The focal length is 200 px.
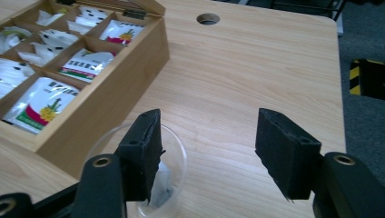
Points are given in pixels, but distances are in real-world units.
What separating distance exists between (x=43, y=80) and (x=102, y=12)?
0.495 feet

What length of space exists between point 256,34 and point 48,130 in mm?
364

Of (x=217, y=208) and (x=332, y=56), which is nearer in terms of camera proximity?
(x=217, y=208)

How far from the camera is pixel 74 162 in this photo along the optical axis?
20.3cm

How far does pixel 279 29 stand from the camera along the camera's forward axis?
0.390 metres

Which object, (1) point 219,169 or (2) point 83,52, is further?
(2) point 83,52

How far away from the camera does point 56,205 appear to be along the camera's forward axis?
0.197 feet

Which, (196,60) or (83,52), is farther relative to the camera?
(196,60)

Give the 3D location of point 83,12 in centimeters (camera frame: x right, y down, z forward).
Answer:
(-17.7, -15.7, 31.9)

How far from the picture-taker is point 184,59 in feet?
1.121

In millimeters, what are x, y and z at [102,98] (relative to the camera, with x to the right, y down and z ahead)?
(-98, -11, 215)

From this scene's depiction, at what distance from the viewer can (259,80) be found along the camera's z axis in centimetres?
30.6

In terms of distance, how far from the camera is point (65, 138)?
0.183 meters

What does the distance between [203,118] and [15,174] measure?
23.0 centimetres

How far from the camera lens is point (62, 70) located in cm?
23.9

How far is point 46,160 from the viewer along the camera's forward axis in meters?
0.172

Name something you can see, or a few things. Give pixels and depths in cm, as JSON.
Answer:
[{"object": "cup", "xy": [174, 165], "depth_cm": 22.7}]

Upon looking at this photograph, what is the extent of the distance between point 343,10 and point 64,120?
2300 millimetres
